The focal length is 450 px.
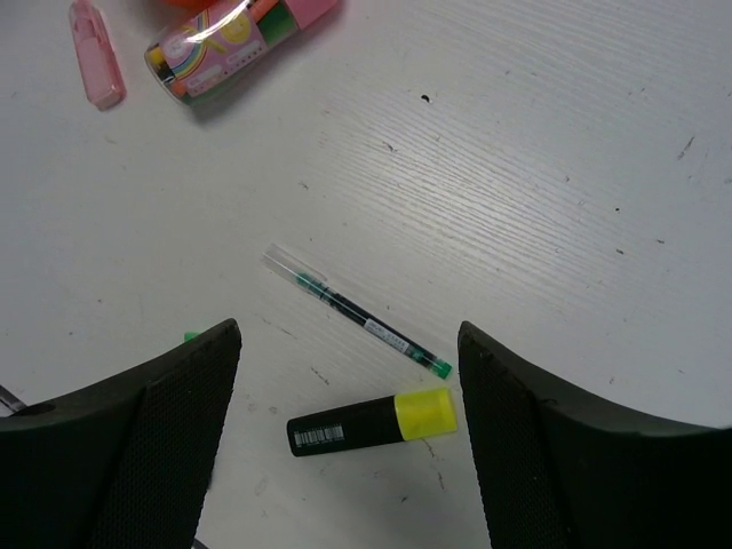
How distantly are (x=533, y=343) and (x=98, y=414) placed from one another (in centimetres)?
23.8

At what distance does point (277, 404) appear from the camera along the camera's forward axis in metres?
0.296

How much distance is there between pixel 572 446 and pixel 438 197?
22.7cm

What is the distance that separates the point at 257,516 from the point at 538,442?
0.269 m

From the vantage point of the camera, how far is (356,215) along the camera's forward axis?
0.954 feet

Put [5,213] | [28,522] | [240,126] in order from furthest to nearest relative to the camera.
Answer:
[5,213] → [240,126] → [28,522]

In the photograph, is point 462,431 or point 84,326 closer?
point 462,431

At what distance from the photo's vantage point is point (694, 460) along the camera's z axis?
1.78 inches

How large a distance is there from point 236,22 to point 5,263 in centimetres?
26.4

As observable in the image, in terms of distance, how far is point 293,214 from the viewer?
30.0cm

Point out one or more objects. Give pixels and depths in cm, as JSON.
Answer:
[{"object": "yellow highlighter", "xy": [372, 421], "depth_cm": 26.7}, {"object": "thin green-tipped pen", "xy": [357, 311], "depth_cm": 28.6}, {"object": "pink-capped tube", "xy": [229, 40], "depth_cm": 27.7}]

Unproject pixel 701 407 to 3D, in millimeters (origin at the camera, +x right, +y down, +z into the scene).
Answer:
(183, 69, 242)

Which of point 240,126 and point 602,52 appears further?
point 240,126

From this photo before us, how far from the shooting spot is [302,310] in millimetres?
295

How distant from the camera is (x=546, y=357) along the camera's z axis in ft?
0.856

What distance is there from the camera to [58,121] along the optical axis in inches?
13.66

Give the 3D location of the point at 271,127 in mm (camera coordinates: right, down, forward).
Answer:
(-65, -106, 307)

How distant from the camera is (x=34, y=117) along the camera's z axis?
0.352 metres
